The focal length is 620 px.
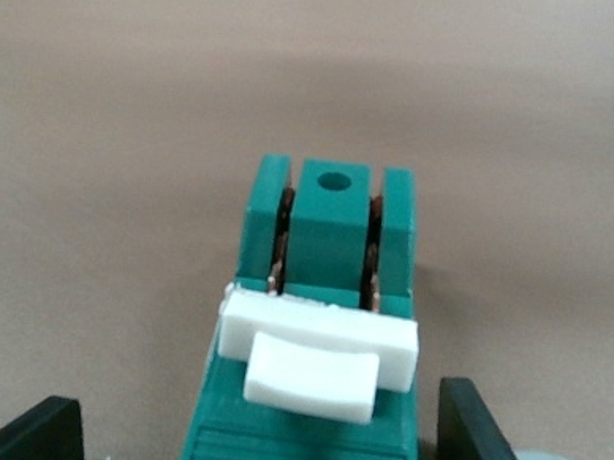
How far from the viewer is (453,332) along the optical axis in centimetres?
18.6

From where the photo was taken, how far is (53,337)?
0.175 m

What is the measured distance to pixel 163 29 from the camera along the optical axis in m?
0.375

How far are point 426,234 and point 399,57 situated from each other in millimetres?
170

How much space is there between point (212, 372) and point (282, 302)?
21 mm

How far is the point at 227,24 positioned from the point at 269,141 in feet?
0.501

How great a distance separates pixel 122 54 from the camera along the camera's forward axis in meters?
0.339

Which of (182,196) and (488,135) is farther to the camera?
(488,135)

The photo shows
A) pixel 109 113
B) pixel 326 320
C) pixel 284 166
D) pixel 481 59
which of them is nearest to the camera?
pixel 326 320

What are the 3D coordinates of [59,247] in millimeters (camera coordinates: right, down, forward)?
(-83, 6, 205)

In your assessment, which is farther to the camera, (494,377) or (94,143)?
(94,143)

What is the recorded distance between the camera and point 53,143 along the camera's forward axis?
0.849 feet

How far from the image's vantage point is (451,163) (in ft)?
0.868

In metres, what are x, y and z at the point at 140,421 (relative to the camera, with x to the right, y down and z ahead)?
(-0.042, 0.047, 0.156)

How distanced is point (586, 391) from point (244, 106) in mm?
195

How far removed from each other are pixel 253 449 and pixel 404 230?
60 mm

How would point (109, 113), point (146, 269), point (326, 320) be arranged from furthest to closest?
point (109, 113) > point (146, 269) > point (326, 320)

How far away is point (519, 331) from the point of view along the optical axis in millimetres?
188

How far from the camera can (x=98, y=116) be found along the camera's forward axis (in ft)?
0.921

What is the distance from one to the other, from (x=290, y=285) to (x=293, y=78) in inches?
7.88

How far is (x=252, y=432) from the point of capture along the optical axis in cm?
11.8

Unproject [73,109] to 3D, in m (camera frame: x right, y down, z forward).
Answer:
(-0.110, -0.057, 0.284)

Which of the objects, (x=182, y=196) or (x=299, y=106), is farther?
(x=299, y=106)
